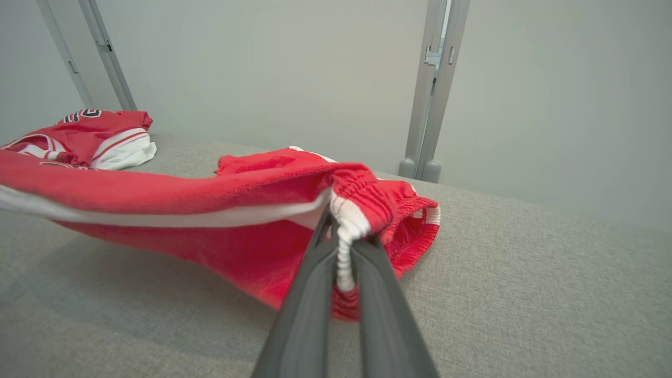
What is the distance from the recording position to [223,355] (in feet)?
0.505

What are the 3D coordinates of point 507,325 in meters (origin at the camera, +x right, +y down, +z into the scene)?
(0.116, 0.093, 0.169)

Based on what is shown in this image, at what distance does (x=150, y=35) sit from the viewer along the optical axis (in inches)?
27.82

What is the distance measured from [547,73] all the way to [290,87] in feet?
1.774

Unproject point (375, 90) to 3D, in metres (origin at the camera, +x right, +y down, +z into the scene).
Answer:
(0.091, -0.222, 0.585)

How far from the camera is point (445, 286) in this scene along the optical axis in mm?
194

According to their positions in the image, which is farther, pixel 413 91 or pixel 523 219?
pixel 413 91

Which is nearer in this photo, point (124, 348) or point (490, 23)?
point (124, 348)

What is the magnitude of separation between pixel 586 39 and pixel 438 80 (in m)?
0.246

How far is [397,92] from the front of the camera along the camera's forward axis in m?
0.571

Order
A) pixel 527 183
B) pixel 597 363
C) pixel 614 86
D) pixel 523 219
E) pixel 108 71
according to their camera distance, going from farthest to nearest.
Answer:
pixel 108 71, pixel 527 183, pixel 614 86, pixel 523 219, pixel 597 363

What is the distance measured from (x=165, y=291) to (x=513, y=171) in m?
0.666

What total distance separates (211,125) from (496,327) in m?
0.857

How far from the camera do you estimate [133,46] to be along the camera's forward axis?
749mm

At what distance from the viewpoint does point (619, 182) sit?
0.506 metres

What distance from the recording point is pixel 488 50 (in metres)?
0.479

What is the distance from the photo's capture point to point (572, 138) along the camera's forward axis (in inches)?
19.67

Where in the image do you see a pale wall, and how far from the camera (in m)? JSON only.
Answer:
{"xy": [262, 67], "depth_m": 0.650}
